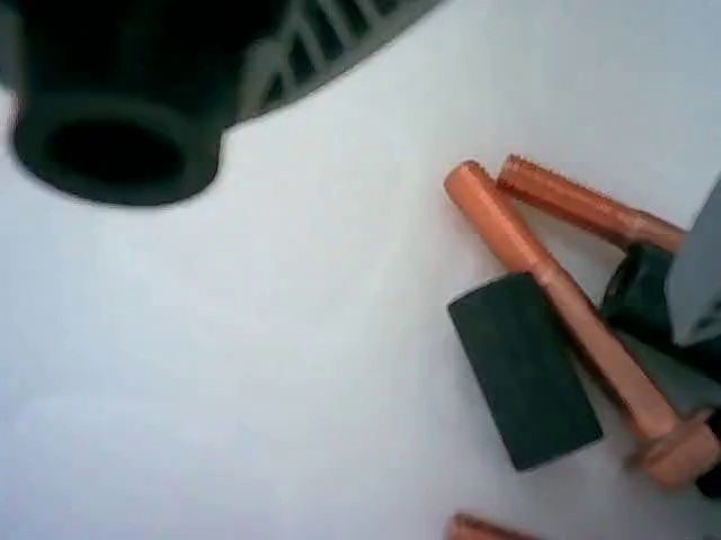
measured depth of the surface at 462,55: 19.7 centimeters
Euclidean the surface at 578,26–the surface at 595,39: 0.8 centimeters
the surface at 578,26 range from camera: 19.3 centimeters
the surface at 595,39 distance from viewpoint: 19.3 centimeters
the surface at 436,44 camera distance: 19.5 centimeters
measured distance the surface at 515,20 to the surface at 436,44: 3.0 centimeters
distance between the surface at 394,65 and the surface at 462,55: 2.6 centimeters
